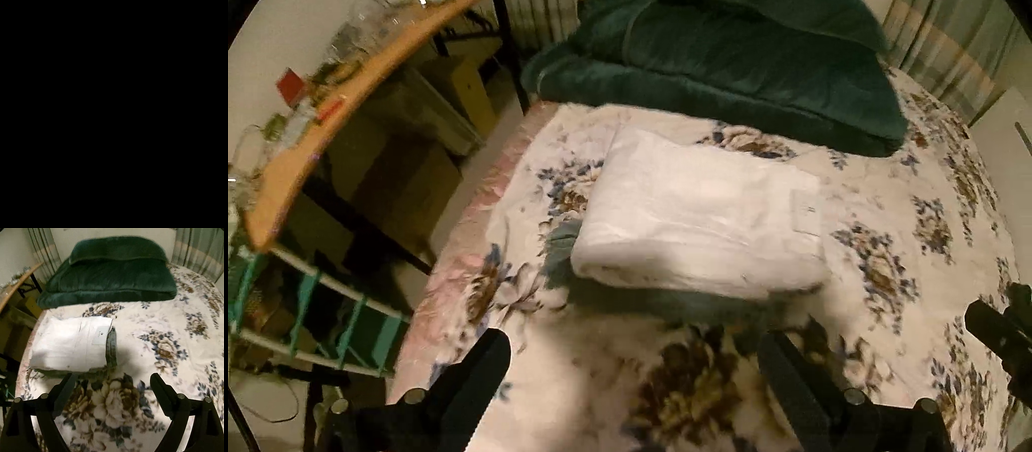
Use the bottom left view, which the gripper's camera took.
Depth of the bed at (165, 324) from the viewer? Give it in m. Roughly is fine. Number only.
0.40

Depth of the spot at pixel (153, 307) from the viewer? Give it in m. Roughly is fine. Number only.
0.44

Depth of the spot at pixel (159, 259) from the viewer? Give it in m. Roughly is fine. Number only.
0.42

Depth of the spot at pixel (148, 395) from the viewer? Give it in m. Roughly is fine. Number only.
0.28

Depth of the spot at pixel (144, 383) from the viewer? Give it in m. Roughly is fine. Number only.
0.30

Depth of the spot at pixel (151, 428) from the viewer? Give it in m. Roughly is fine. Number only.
0.23

